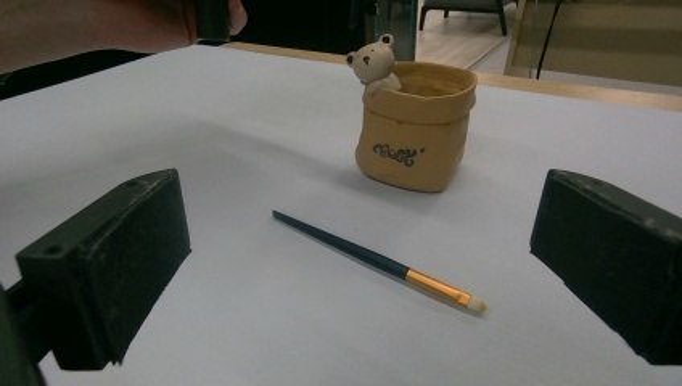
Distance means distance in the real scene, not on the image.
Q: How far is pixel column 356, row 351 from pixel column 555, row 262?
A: 112 millimetres.
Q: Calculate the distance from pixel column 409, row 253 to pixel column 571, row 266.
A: 138 millimetres.
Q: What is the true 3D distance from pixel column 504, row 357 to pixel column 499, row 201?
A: 120 millimetres.
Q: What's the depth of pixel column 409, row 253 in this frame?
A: 217 millimetres.
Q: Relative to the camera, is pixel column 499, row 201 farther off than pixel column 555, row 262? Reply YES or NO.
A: YES.
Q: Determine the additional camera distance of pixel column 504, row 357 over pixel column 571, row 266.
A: 79 millimetres.
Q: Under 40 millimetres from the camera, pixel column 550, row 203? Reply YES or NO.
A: NO.
